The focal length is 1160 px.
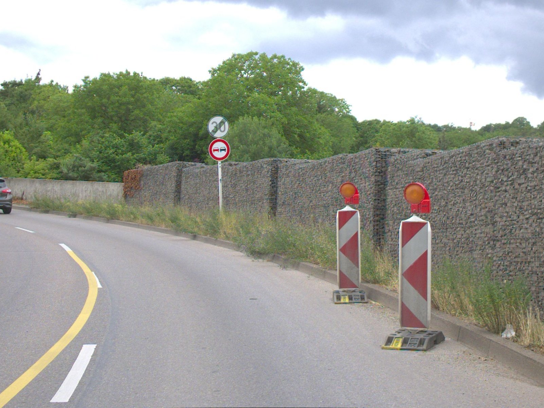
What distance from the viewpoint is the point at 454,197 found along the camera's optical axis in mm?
15798

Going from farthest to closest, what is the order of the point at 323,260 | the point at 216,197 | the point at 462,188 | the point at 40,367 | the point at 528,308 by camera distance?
the point at 216,197 > the point at 323,260 > the point at 462,188 > the point at 528,308 > the point at 40,367

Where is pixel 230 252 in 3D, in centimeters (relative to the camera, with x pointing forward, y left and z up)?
(2575, 92, -106)

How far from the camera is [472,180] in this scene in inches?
593

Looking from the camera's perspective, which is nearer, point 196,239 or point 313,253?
point 313,253

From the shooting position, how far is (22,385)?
8.97m

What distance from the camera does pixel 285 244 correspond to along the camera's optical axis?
21.2 m

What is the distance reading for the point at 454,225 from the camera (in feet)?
51.8

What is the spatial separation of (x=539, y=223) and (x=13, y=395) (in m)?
6.26

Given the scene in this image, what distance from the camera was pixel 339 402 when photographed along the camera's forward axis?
27.3ft

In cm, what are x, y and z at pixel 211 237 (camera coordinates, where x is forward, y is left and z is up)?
(2957, 154, -85)

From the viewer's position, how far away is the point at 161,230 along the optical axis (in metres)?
35.1

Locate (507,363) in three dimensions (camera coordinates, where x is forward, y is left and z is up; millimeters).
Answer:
(9964, -2006, -1354)

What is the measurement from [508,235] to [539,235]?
99cm

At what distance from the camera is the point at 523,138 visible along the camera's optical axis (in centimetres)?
1382

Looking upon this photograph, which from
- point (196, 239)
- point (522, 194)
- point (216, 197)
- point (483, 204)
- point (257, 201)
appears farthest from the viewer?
point (216, 197)

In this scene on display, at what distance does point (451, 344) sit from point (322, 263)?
8.69 metres

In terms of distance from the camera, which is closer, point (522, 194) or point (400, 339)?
point (400, 339)

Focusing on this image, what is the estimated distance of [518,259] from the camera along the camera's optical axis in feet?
43.0

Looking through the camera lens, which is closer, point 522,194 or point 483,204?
point 522,194

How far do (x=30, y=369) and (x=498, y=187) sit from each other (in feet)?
21.1

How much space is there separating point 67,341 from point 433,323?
3587mm

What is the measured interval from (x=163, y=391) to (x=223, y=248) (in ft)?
60.0
